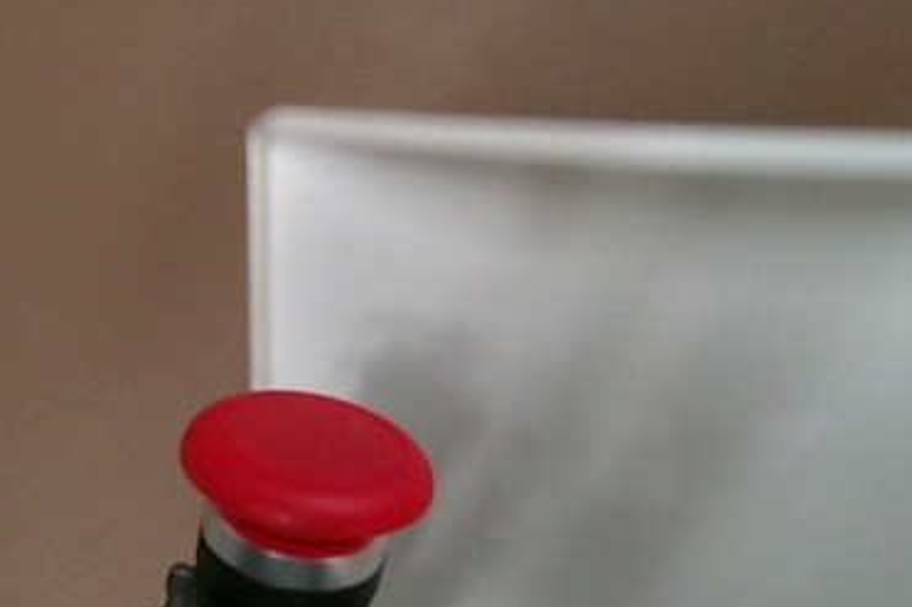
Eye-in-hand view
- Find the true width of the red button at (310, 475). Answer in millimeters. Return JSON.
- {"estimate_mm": 38}
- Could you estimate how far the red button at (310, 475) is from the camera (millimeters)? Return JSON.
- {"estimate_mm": 145}
